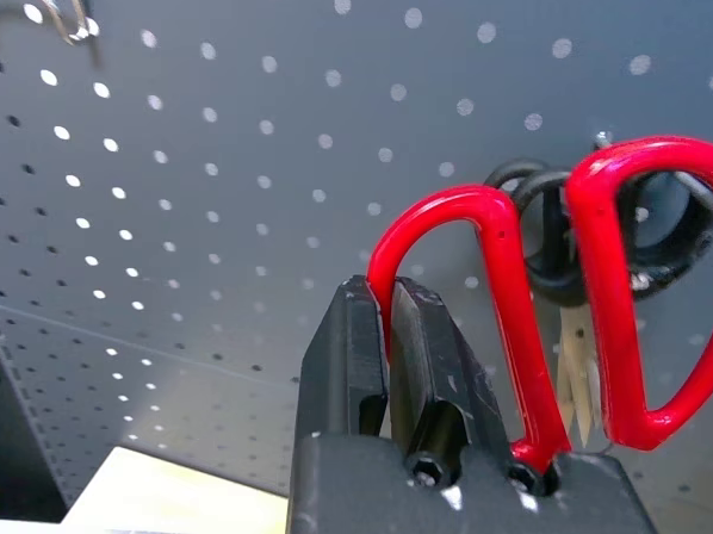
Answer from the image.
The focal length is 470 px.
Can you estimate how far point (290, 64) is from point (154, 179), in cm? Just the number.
9.2
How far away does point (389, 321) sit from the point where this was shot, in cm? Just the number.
11.8
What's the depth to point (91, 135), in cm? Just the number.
21.4
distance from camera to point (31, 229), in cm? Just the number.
26.4
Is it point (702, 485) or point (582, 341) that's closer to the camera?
point (582, 341)
